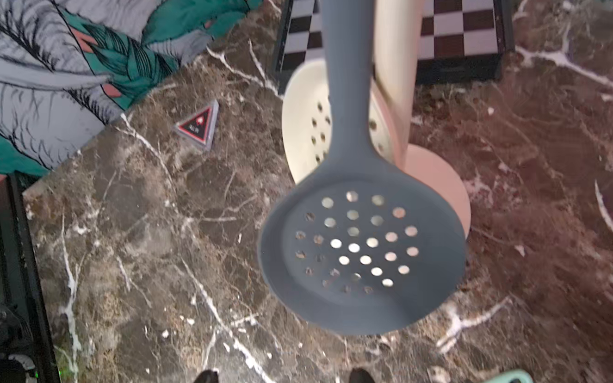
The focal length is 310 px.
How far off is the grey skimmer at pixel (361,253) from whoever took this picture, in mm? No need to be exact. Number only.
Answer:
152
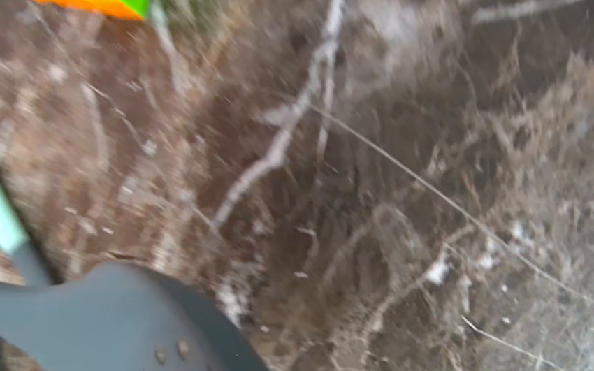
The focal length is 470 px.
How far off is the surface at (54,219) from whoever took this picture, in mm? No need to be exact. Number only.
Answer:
261
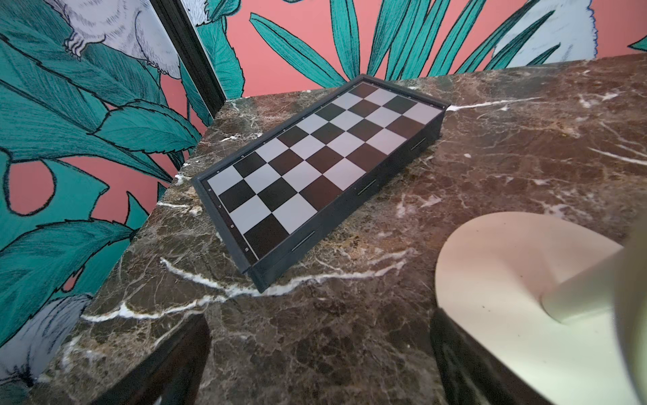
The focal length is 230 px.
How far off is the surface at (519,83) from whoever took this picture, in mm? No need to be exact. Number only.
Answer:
299
